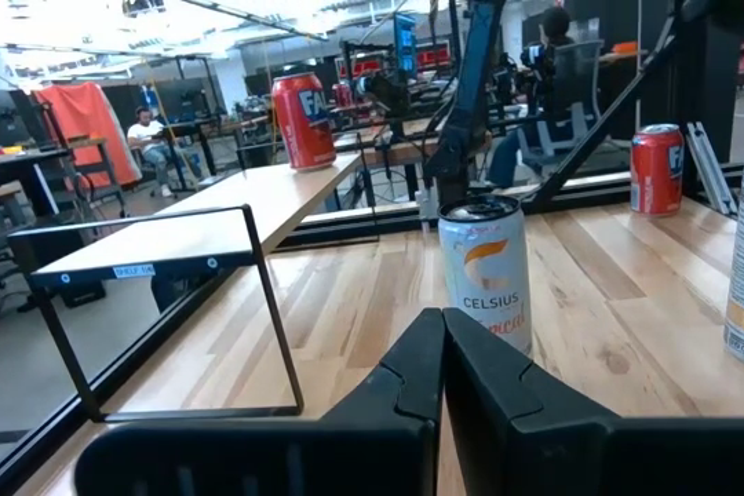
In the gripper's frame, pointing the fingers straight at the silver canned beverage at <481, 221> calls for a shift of 0.038 m to the right and 0.022 m down.
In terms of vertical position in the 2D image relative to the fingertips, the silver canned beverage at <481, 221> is further up.
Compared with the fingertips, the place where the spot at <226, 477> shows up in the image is lower.
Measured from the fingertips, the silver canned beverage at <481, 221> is 0.178 m away.
